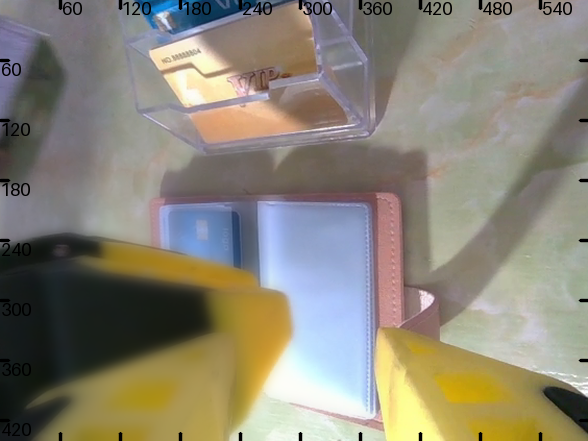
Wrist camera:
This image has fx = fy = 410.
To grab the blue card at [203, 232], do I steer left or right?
left
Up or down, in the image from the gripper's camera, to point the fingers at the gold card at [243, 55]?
up
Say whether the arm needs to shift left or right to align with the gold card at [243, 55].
left
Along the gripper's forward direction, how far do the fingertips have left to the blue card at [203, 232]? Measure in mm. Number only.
123
